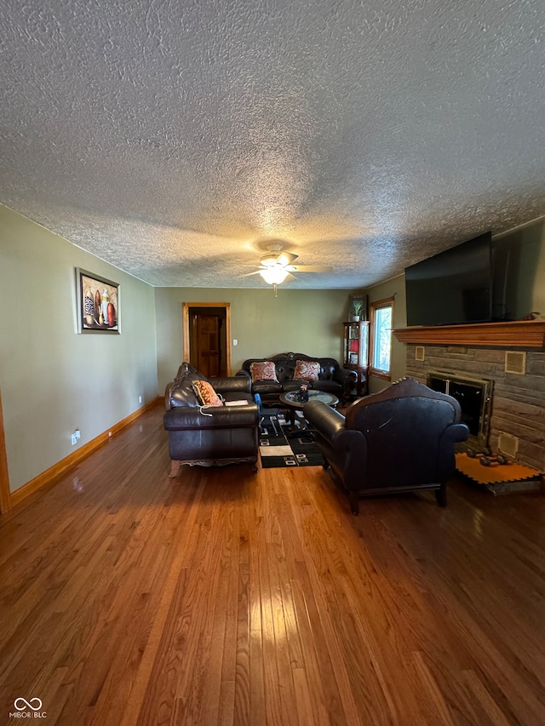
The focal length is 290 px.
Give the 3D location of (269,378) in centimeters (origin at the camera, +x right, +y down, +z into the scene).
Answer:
(-6, 30, 565)

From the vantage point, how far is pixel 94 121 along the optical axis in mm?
1377

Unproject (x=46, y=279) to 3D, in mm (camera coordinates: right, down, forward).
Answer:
(-2205, -814, 2793)

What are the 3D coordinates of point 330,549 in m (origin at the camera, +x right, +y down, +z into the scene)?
(0.38, 1.21, 1.86)

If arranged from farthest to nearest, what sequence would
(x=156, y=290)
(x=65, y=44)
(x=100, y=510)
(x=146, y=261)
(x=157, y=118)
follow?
(x=156, y=290) > (x=146, y=261) > (x=100, y=510) > (x=157, y=118) > (x=65, y=44)

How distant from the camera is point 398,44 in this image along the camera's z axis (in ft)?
3.38

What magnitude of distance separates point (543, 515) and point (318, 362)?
4.12 m

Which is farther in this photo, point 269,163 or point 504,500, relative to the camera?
point 504,500

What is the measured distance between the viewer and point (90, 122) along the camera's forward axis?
1383 mm

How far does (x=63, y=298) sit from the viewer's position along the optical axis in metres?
3.03

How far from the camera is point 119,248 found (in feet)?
11.1

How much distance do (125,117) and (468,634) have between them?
2902 mm

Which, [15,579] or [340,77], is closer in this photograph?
[340,77]

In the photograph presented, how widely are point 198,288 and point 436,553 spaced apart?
571 centimetres

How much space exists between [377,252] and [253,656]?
151 inches

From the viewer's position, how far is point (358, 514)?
222 cm

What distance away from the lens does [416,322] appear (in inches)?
157

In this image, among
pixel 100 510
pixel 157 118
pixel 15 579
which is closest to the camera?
pixel 157 118

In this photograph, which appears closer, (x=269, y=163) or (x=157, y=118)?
(x=157, y=118)

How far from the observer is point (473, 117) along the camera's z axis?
1.39 m

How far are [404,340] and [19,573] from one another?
15.7 feet

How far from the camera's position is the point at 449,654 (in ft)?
4.07

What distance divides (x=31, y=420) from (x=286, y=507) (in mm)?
2394
